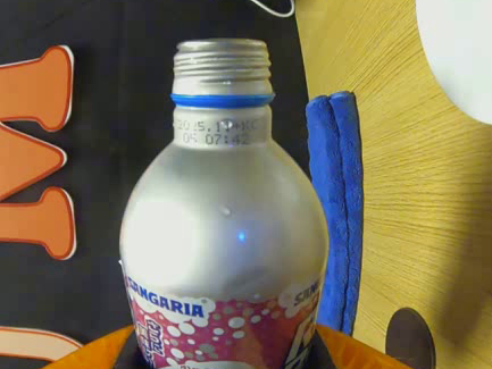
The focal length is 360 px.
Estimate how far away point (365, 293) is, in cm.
35.3
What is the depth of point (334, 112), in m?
0.384
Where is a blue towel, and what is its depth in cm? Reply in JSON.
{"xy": [336, 170], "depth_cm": 38.5}
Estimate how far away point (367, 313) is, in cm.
34.1
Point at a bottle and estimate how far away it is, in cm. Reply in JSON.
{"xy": [225, 235], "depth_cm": 8.6}
